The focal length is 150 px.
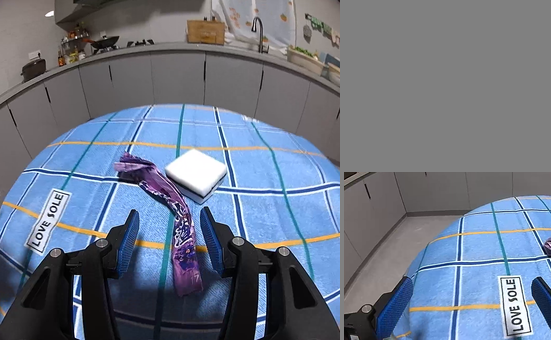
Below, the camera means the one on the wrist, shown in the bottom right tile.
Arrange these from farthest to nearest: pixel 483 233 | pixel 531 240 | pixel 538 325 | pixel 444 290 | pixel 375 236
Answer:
pixel 375 236, pixel 483 233, pixel 531 240, pixel 444 290, pixel 538 325

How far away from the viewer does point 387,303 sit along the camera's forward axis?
0.272 feet

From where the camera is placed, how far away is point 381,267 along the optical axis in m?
1.25

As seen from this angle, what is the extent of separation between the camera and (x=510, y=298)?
0.18m

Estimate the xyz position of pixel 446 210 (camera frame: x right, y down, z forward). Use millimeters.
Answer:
(-17, -489, 1557)

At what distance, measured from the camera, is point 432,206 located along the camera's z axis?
157.5cm

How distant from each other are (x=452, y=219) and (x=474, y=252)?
4.450ft

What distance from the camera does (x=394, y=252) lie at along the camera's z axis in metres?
1.36

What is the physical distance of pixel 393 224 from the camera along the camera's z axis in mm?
1575

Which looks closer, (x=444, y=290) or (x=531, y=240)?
(x=444, y=290)

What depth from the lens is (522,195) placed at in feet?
3.76

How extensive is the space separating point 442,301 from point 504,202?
1.056 feet

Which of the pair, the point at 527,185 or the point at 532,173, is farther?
the point at 527,185

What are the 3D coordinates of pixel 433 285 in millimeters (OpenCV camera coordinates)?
(-22, 46, 227)

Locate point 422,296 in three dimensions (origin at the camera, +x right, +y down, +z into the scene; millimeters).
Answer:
(-40, 62, 219)

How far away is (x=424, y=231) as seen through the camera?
4.946 feet

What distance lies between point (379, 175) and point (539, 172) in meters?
1.52

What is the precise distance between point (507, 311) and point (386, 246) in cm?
146.3

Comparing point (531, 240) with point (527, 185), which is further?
point (527, 185)

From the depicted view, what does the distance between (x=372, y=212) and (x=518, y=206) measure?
132.4cm

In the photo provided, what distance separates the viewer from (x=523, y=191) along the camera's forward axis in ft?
3.67

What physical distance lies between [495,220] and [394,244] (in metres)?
1.31

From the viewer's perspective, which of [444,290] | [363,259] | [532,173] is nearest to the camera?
[444,290]
